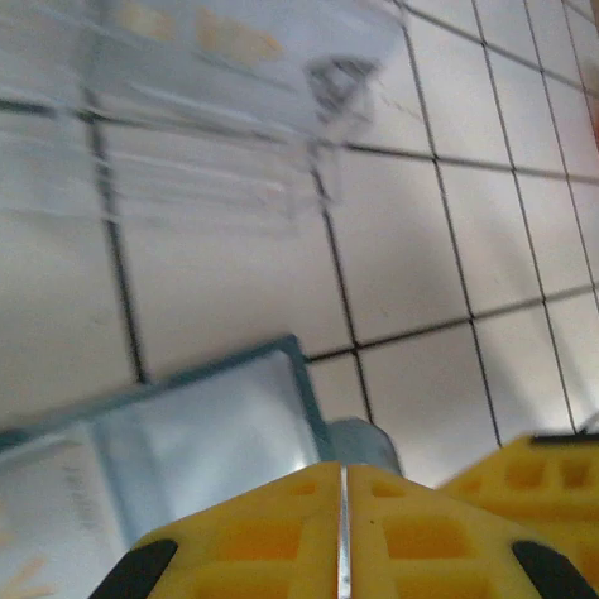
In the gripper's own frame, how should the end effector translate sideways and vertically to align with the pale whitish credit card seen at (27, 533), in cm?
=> Move 8.2cm to the left and 3.9cm down.
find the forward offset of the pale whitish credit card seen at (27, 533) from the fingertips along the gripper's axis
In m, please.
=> Estimated 0.020m.
